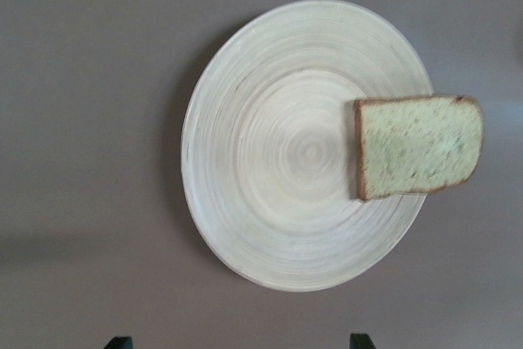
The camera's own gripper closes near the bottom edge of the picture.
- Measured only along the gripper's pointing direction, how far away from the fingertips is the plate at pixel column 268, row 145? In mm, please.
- 239 millimeters
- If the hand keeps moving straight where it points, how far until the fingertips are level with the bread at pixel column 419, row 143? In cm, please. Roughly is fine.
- 26 centimeters
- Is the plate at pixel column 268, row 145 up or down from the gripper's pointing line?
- up
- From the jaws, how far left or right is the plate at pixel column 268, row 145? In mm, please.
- right 12 millimeters
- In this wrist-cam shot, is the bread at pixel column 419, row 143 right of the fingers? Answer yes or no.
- yes
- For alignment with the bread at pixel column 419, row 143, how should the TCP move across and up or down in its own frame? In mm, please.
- right 184 millimeters, then up 108 millimeters
